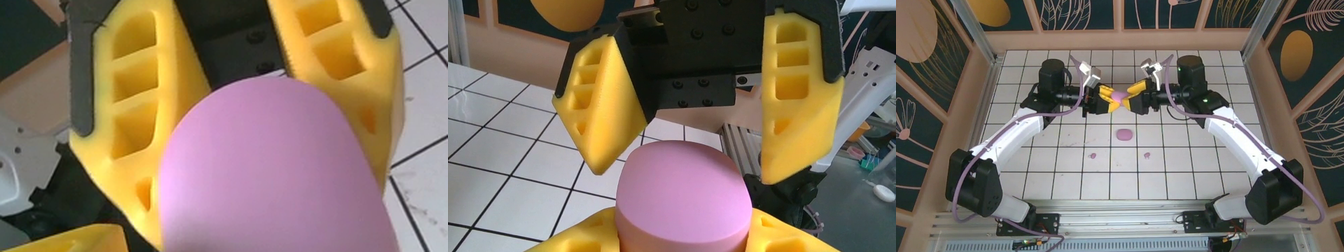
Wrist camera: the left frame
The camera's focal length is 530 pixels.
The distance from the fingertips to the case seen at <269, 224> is 0.010 metres.
